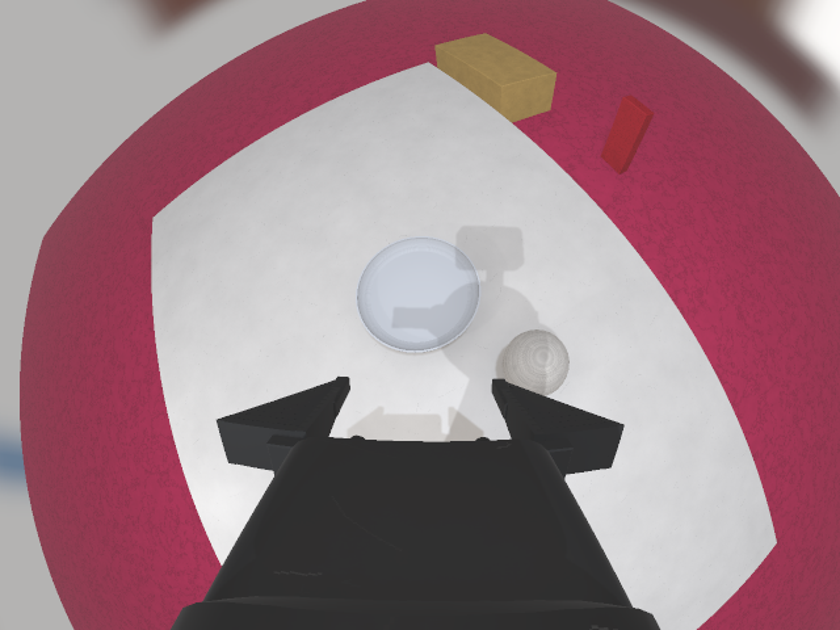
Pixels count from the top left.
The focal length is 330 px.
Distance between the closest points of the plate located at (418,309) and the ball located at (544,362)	5 cm
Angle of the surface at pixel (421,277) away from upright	90°
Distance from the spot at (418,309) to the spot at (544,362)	17 cm
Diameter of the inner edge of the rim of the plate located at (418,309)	15 cm
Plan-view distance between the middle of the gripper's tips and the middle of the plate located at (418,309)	15 cm
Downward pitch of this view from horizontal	69°
